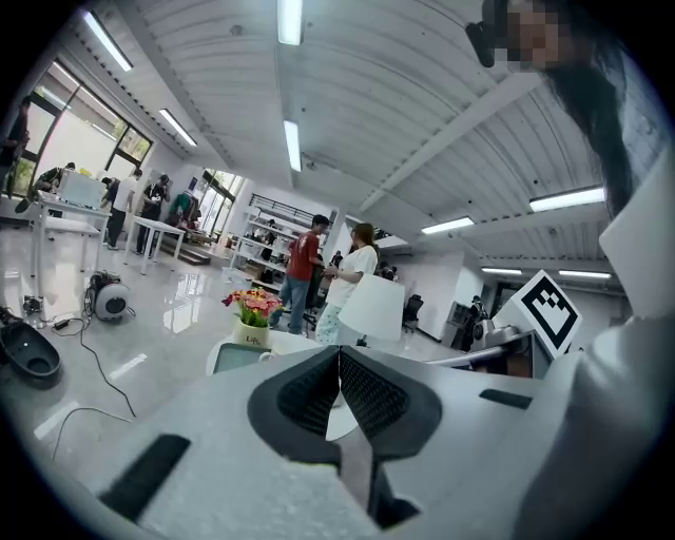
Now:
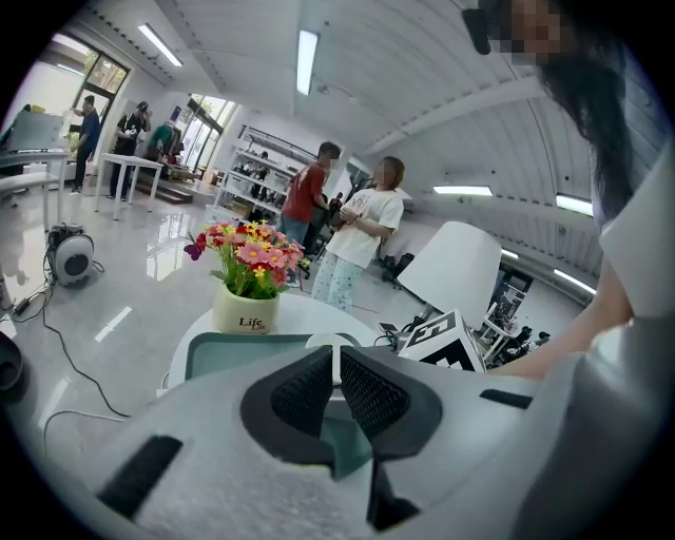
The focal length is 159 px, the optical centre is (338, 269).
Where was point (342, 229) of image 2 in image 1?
[332, 281]
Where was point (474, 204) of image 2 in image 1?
[463, 235]
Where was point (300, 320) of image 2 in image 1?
[284, 345]
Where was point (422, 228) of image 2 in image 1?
[424, 268]
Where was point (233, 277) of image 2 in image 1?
[245, 316]
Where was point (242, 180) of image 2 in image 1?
[253, 246]
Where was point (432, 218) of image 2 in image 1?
[432, 257]
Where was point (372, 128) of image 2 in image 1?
[359, 189]
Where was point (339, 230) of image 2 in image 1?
[331, 282]
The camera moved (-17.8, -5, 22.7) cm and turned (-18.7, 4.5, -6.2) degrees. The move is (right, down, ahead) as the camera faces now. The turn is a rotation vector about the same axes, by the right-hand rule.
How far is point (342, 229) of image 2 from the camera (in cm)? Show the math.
Same point in image 1: (332, 281)
Lens distortion: small
With the camera's turn undone = (332, 281) rotated by (18.7, -4.5, 6.2) degrees = (321, 227)
Parallax in x = 321 - 342 = -21 px
Pixels from centre = 321 - 338 = -17 px
Depth = (focal length · move right - pixels from centre · move ahead) / parallax = (159 · (-17.8) - (-17) · 22.7) / (-21) = (-2830.2 - (-385.9)) / (-21) = -2444.3 / (-21) = 116.4 cm
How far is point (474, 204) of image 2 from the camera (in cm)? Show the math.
Same point in image 1: (463, 235)
Lens distortion: too large to triangulate
Estimated depth ≈ 288.0 cm
